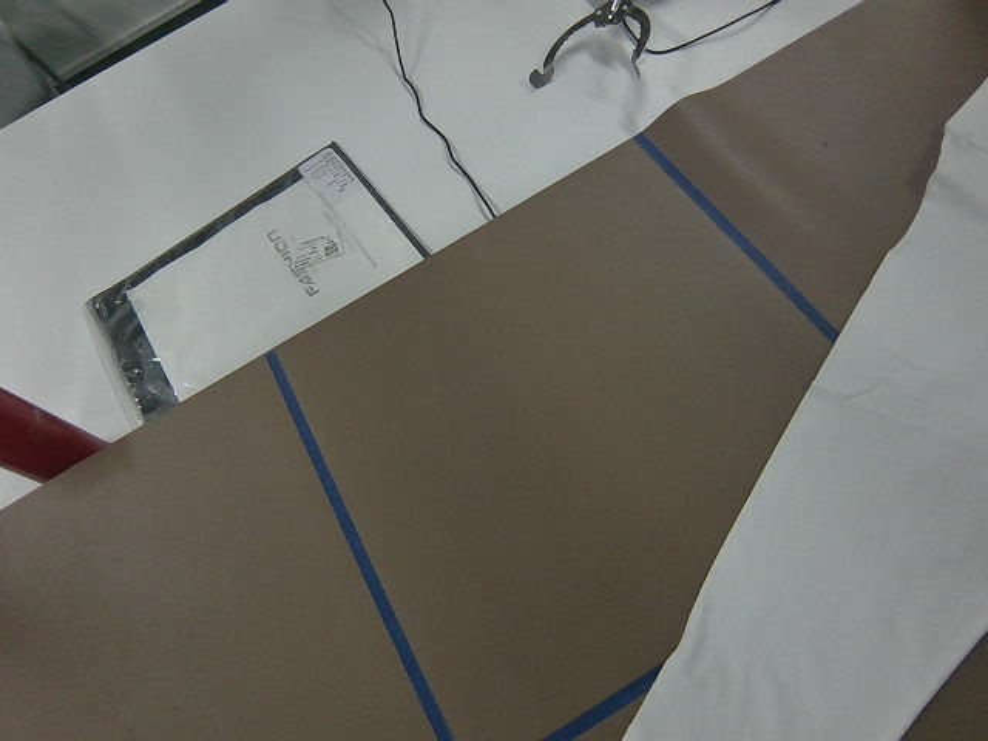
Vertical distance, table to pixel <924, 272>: 0 millimetres.
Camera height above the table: 530 millimetres.
